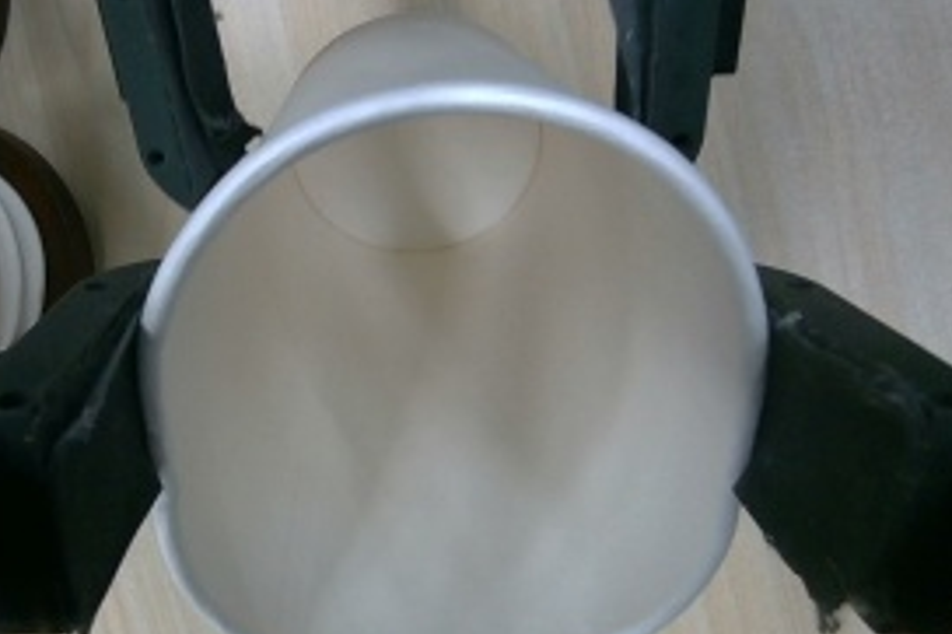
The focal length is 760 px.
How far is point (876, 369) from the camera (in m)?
0.07
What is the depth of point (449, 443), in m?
0.13
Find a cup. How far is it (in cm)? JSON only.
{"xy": [453, 348], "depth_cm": 16.2}
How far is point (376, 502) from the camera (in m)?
0.12
